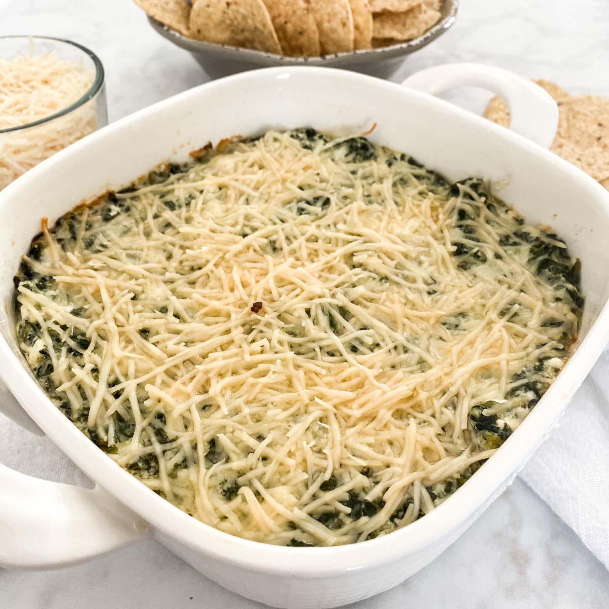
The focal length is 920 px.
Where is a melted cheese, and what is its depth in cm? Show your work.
Pixel: (299, 334)
Endpoints: (22, 330), (572, 334)
Size in pixels = √((572 - 22)² + (334 - 330)²) = 550 px
True size ≈ 23.0 cm
Distance from the camera = focal length × true size / size in pixels = 920 × 23.0 / 550 = 38.5 cm
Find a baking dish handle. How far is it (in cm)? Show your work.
Pixel: (502, 84)
Endpoints: (417, 72), (557, 119)
Size in pixels = √((557 - 417)² + (119 - 72)²) = 148 px
True size ≈ 7.2 cm
Distance from the camera = focal length × true size / size in pixels = 920 × 7.2 / 148 = 44.8 cm
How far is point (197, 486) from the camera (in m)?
0.34
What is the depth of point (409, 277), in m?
0.41
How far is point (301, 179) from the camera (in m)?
0.45
